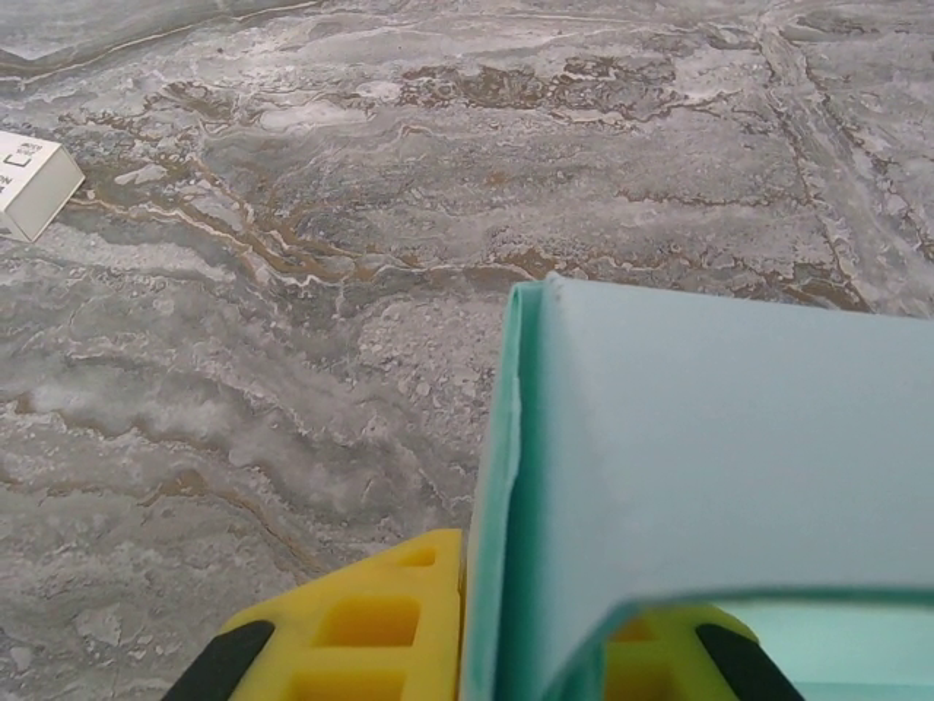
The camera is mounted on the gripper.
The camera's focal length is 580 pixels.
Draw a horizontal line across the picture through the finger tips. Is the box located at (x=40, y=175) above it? yes
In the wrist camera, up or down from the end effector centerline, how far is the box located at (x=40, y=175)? up 4.5 cm
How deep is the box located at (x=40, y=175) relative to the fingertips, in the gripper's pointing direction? 11.1 cm
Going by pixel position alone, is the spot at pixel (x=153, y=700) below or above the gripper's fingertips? below
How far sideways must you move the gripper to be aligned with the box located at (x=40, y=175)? left 13.6 cm
